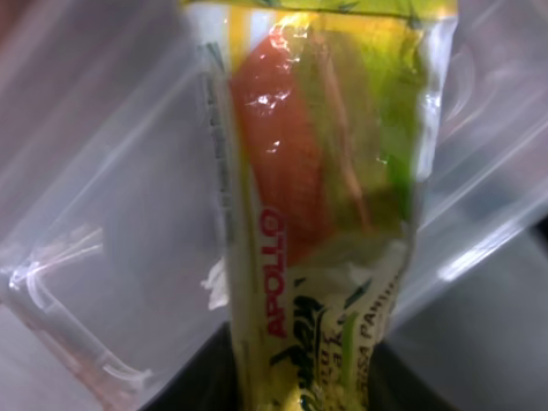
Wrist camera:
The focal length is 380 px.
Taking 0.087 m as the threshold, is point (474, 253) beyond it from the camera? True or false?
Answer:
true
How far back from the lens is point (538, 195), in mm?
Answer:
191 mm.
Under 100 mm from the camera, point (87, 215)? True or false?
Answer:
false
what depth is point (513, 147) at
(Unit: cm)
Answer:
18.8 cm from the camera.
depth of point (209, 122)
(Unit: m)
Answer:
It's 0.211 m away.
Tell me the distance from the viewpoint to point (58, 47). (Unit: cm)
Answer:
The depth is 21.9 cm.
